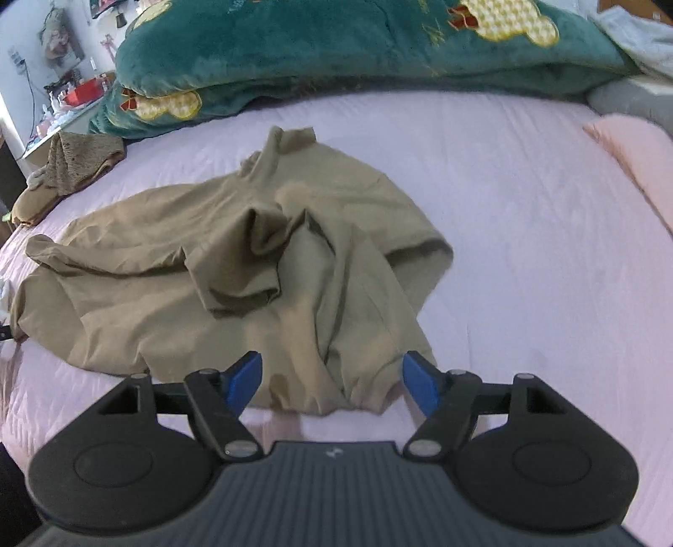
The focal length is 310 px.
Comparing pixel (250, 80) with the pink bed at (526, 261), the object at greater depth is pixel (250, 80).
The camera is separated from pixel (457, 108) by 49.6 cm.
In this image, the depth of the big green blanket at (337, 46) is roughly 49.5 cm.
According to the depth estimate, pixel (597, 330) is 18.4 cm from the camera.
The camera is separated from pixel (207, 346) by 19.7 cm.
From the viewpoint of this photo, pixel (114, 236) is 34.2 cm away.
